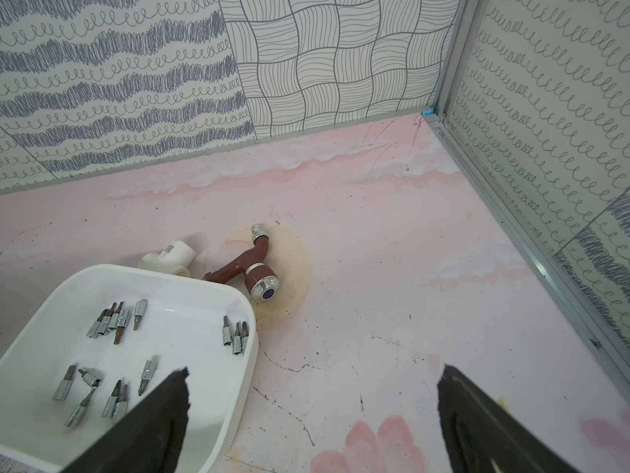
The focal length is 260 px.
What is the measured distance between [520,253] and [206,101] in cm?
54.2

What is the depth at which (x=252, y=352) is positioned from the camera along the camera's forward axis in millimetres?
257

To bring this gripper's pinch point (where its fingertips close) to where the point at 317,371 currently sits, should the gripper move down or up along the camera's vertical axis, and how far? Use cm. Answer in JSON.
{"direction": "down", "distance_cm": 8.9}

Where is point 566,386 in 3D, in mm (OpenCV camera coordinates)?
(249, 139, 271)

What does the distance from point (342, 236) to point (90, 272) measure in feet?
1.038

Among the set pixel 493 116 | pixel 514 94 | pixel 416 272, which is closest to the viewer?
pixel 416 272

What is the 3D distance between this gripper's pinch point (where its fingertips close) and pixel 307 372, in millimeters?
217

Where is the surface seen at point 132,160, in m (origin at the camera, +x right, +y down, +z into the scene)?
(-0.370, -0.144, 0.528)

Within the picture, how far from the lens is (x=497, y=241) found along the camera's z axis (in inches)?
14.33

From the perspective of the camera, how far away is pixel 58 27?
35.6 cm

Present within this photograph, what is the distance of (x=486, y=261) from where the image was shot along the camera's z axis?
0.349 m

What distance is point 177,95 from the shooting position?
1.490 feet

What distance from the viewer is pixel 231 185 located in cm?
45.9

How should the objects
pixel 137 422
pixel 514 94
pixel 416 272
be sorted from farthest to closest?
pixel 514 94
pixel 416 272
pixel 137 422

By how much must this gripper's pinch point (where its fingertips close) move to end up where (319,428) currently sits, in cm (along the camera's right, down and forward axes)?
(0.5, 12.8, 17.0)

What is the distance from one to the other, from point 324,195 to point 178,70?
0.307m

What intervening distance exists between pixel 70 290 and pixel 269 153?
34.4 cm

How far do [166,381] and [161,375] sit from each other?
0.266 metres

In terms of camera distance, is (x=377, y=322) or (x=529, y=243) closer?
(x=377, y=322)

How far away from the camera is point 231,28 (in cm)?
39.9

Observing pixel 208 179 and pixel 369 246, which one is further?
pixel 208 179

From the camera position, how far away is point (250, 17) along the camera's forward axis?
0.394 meters

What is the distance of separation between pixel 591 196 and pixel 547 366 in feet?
0.670

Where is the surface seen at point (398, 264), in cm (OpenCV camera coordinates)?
(11.1, 3.4, 35.5)

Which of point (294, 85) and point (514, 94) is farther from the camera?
point (294, 85)

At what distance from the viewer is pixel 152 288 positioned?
32.1cm

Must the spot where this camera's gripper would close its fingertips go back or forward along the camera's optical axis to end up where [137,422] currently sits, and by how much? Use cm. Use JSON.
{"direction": "back", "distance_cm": 2.6}
